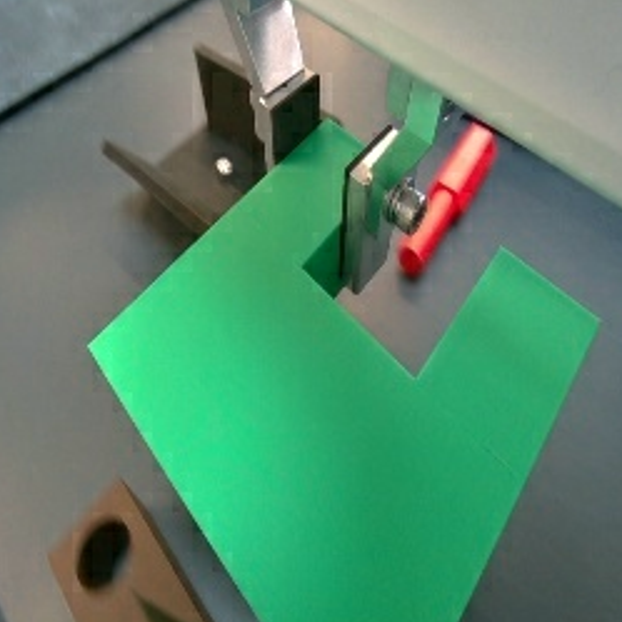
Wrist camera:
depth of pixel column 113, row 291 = 9 in
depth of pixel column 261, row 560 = 4 in
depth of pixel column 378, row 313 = 9 in
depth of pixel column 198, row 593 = 6 in
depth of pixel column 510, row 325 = 5 in
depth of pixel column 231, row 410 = 4 in
